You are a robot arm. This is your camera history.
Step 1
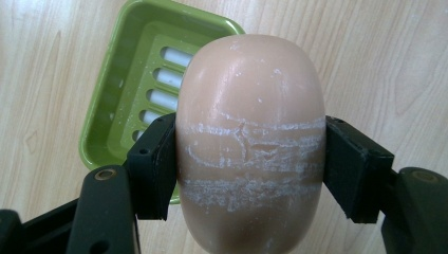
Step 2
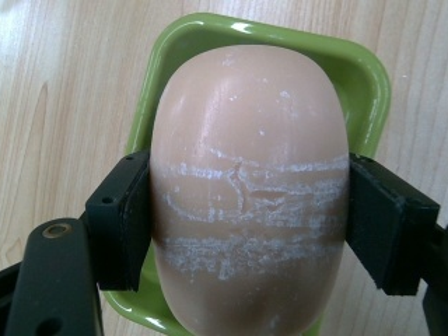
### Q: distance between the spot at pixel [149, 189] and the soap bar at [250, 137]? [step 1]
Around 1.3 inches.

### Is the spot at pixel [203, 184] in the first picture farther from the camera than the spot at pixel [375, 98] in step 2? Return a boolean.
False

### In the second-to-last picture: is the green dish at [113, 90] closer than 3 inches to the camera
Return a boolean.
False

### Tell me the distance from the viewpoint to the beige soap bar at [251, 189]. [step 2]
Around 2.6 inches.

